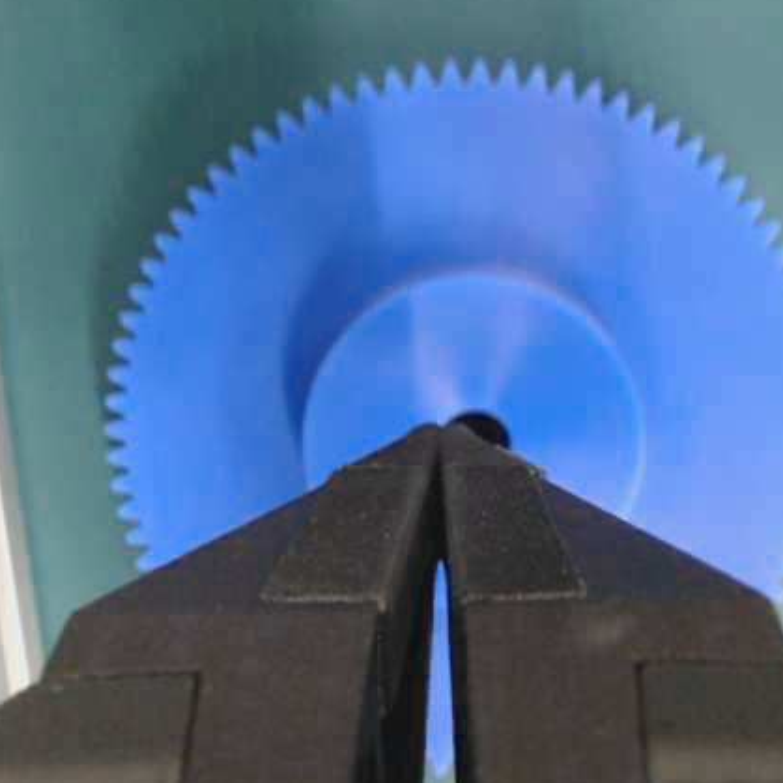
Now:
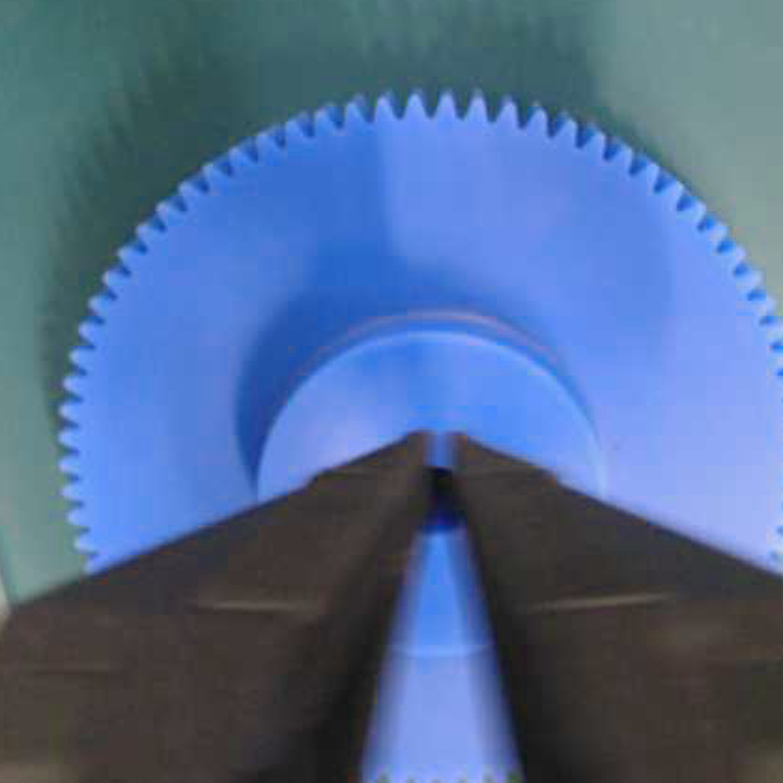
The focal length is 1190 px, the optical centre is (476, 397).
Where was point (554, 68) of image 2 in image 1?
[584, 37]
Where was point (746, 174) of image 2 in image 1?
[760, 145]
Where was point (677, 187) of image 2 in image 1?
[696, 150]
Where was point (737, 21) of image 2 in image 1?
[754, 0]
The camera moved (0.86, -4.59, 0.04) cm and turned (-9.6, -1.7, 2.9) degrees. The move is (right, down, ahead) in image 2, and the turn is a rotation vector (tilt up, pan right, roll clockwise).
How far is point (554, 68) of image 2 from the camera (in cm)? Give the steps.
In image 1: (584, 37)
Lens distortion: small
Corrected for the turn = (584, 37) rotated by (9.6, 1.7, -2.9) degrees = (604, -202)
Shift in y = -202 − 68 = -270 px
Pixels from centre = -202 − 397 = -599 px
Depth = (focal length × move down − pixels from centre × move ahead) ÷ shift = (1190 × (-4.59) − (-599) × 0.04) ÷ (-270) = (-5462.1 − (-23.96)) ÷ (-270) = -5438.14 ÷ (-270) = 20.1 cm
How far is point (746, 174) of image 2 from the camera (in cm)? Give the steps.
In image 1: (760, 145)
Lens distortion: small
Corrected for the turn = (760, 145) rotated by (9.6, 1.7, -2.9) degrees = (795, -92)
Shift in y = -92 − 174 = -266 px
Pixels from centre = -92 − 397 = -489 px
Depth = (focal length × move down − pixels from centre × move ahead) ÷ shift = (1190 × (-4.59) − (-489) × 0.04) ÷ (-266) = (-5462.1 − (-19.56)) ÷ (-266) = -5442.54 ÷ (-266) = 20.5 cm
